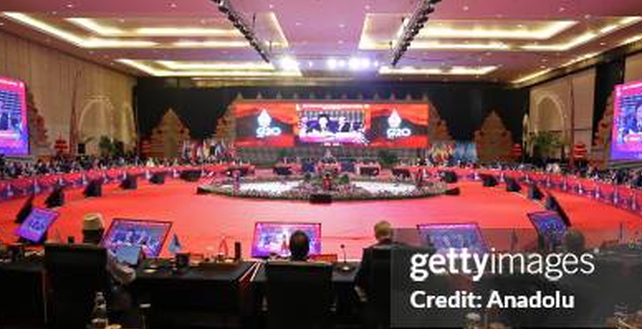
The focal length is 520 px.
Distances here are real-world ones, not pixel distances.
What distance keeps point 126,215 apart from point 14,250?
569cm

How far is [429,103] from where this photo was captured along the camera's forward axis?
25758 mm

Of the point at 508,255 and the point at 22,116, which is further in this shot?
the point at 22,116

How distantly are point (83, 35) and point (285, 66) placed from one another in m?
8.77

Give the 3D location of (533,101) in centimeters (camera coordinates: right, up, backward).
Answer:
(1089, 320, -2747)

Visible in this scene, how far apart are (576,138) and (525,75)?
4539mm

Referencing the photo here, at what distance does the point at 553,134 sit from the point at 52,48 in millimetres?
21338

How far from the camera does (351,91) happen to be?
27050 mm

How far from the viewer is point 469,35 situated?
55.8 feet

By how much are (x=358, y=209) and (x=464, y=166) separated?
34.9ft

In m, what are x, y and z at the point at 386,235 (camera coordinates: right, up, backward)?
(0.50, -0.55, -3.98)

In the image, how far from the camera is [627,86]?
1542 cm

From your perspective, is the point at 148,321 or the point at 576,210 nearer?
the point at 148,321

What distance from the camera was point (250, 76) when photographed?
2646 centimetres

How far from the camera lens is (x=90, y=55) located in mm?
19542

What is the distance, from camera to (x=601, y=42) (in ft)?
54.7

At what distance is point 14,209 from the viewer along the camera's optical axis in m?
10.5

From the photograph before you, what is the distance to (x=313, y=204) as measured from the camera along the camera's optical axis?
480 inches

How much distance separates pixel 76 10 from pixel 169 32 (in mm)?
3944

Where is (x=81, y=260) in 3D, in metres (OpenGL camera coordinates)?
(-1.63, -0.65, -3.45)

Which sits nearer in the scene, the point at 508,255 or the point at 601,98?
the point at 508,255

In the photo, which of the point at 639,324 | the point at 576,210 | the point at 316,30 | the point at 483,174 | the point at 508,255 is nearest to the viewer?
the point at 639,324

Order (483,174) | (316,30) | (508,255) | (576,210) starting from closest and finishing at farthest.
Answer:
(508,255)
(576,210)
(316,30)
(483,174)
